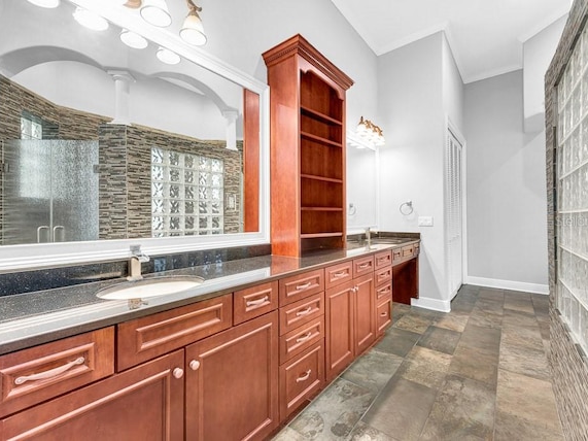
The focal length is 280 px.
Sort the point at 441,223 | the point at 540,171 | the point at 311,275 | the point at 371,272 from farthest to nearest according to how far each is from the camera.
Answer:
the point at 540,171 → the point at 441,223 → the point at 371,272 → the point at 311,275

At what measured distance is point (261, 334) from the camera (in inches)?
54.0

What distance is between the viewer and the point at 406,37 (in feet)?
12.2

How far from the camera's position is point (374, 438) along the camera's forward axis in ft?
4.96

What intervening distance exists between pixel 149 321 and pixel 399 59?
169 inches

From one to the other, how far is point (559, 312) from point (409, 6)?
10.8 feet

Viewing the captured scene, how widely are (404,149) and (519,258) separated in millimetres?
2578

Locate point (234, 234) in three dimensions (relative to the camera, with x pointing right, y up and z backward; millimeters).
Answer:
(-430, -99, -1998)

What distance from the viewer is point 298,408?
5.58 feet

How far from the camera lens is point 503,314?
11.1 ft

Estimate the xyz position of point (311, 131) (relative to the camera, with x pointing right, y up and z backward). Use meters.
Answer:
(0.16, 0.83, -2.61)

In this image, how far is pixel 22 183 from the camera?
1112 mm

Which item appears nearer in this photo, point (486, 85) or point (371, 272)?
point (371, 272)

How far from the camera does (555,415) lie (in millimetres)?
1717

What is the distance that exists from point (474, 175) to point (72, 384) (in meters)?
5.48

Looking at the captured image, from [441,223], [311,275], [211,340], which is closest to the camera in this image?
[211,340]

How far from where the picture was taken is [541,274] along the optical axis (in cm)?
426

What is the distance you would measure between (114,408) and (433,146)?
3822 mm

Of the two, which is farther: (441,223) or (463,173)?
(463,173)

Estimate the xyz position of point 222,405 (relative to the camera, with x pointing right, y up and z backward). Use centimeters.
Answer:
(-30, -79, -119)

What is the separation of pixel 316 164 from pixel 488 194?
352 centimetres

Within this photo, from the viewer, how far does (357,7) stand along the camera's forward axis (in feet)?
10.5
